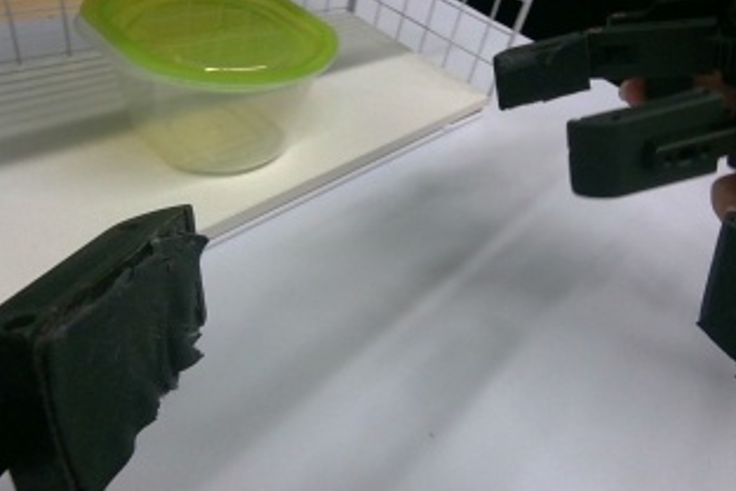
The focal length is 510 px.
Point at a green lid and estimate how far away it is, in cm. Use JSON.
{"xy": [208, 31], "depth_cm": 23.6}
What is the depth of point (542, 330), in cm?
25.0
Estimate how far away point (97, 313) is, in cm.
6.1
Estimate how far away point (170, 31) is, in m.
0.23
